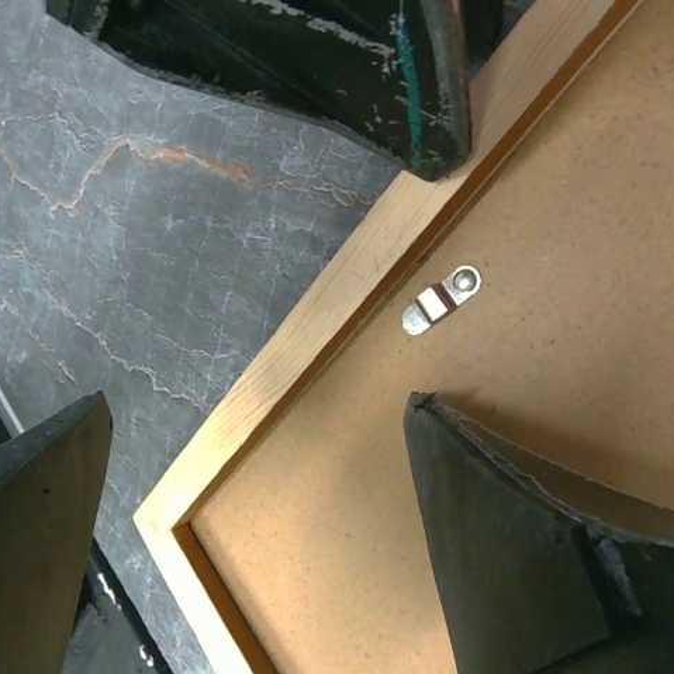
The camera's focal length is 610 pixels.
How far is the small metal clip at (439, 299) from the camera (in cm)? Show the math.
Physical size ≈ 2.3 cm
Edges: (403, 327), (477, 271)
Size in the image = sqrt((477 - 403)^2 + (327 - 271)^2) = 93 px
Distance from the camera = focal length * physical size / size in the image = 610 * 2.3 / 93 = 15.1 cm
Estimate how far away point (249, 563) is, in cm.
19.2
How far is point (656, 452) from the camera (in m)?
0.122
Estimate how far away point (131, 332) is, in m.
0.244
